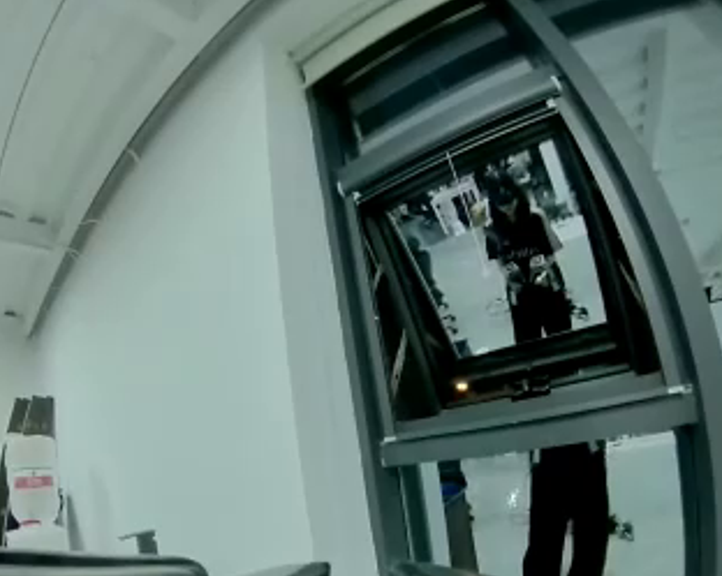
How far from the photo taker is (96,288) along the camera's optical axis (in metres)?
1.716

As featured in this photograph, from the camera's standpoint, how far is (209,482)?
2.573 ft

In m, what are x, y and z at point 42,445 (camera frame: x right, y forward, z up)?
(-1.656, 1.282, -0.689)

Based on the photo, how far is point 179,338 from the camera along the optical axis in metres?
1.015

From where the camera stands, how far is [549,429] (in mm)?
662

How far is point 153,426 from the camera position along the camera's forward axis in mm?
1011

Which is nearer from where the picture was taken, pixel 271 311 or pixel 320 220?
pixel 271 311

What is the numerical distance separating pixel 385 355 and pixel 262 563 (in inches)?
24.58

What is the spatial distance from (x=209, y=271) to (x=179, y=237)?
0.962ft

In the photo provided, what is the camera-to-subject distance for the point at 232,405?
79.7cm

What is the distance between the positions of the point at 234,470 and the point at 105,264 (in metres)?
1.544

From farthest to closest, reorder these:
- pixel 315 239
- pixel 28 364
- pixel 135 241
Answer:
pixel 28 364 → pixel 135 241 → pixel 315 239

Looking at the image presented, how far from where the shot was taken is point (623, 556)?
5.445 ft

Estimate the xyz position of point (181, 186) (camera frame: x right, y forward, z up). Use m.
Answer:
(-0.666, 1.280, 0.413)

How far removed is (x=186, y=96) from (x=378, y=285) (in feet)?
4.390

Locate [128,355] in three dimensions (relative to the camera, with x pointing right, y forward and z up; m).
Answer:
(-0.943, 1.244, -0.224)

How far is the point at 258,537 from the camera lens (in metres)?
0.648

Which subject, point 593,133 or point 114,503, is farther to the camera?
point 114,503

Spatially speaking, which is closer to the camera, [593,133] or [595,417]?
[595,417]

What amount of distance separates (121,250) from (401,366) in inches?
57.04

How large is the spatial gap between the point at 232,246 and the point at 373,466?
0.712 meters

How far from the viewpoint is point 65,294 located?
7.286ft

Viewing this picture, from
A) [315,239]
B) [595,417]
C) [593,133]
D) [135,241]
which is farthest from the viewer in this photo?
[135,241]
